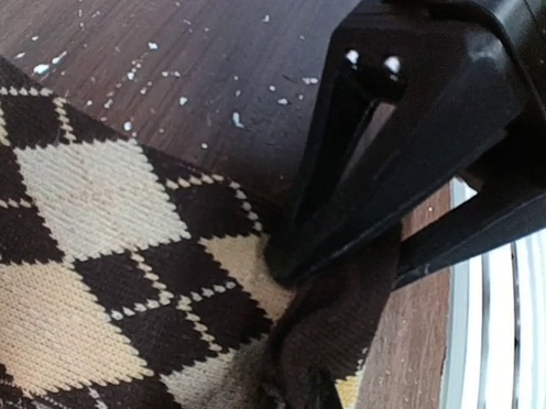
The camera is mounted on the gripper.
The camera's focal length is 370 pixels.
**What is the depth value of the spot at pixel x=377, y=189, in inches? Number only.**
3.0

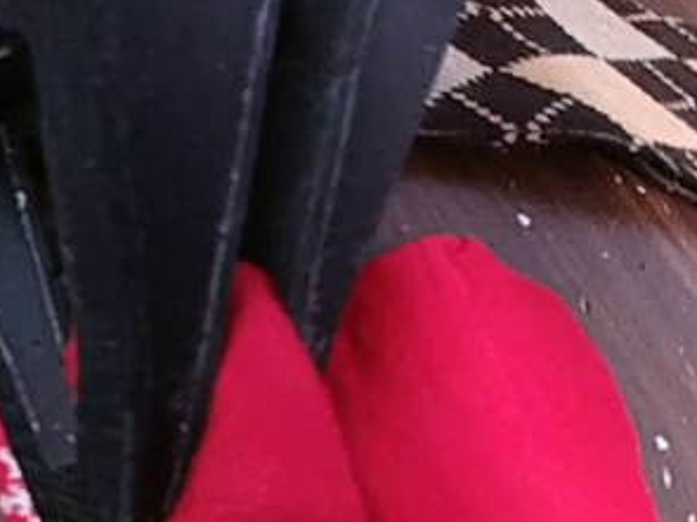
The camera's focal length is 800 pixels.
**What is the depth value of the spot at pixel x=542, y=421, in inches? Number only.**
4.9

